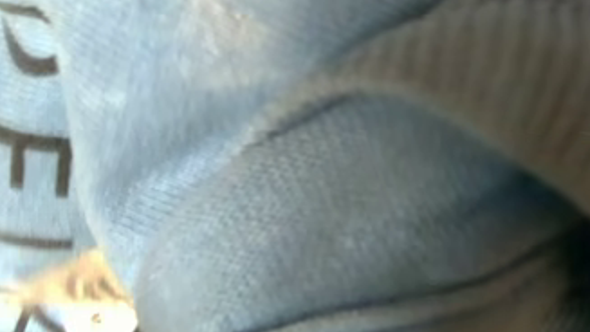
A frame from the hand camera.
What's the straight distance from pixel [289, 305] over to pixel [419, 262]?
(1) 17.0 cm
(2) 1.8 cm
(3) 8.0 cm
(4) 3.8 cm
Answer:
2
What's the distance to pixel [253, 304] from the camera position?
(1) 5.3 cm
(2) 7.9 cm
(3) 3.5 cm
Answer:
2
How far away from the viewer does pixel [289, 305] sit?
(1) 5.0 cm
(2) 7.9 cm
Answer:
2
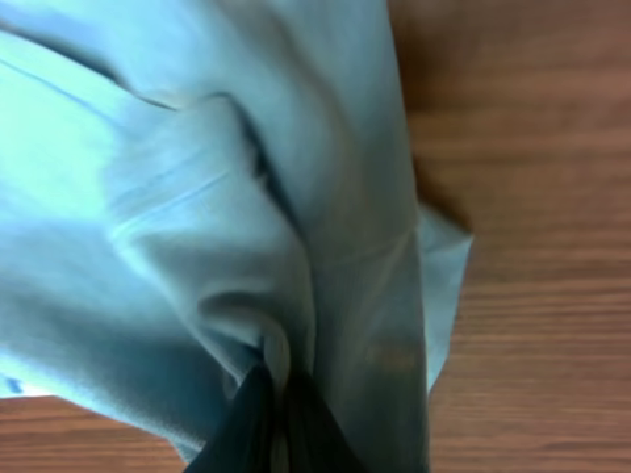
What's the straight distance from pixel [239, 176] over to pixel [601, 431]?
(1) 18.8 cm
(2) 41.5 cm
(3) 12.7 cm
(4) 27.9 cm
Answer:
1
What's the distance to pixel [351, 132] from the camera position?
(1) 26.7 cm
(2) 6.6 cm
(3) 53.6 cm
(4) 13.3 cm
Answer:
4
How far away from the viewer does pixel [605, 296] sit?
(1) 33.7 cm
(2) 16.2 cm
(3) 23.3 cm
(4) 11.2 cm
Answer:
2
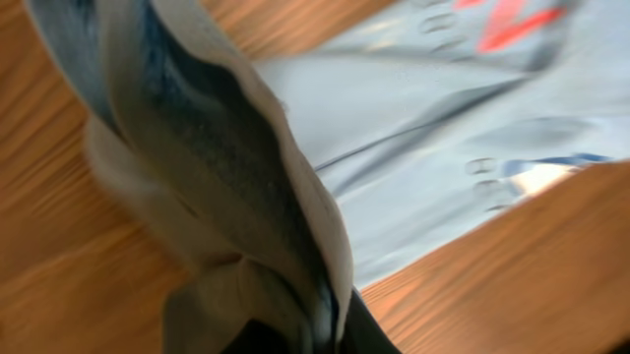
What's the straight distance from pixel [92, 227] over to pixel [453, 233]?
(1) 42.2 cm
(2) 26.3 cm
Answer:
2
What's the distance to pixel [92, 227] from the camera position?
(1) 44.8 cm
(2) 20.7 cm
(3) 209.8 cm
(4) 97.0 cm
Answer:
2
How far away from the viewer does pixel [484, 275] sit?
(1) 16.1 cm
(2) 27.8 cm
(3) 9.3 cm
Answer:
2
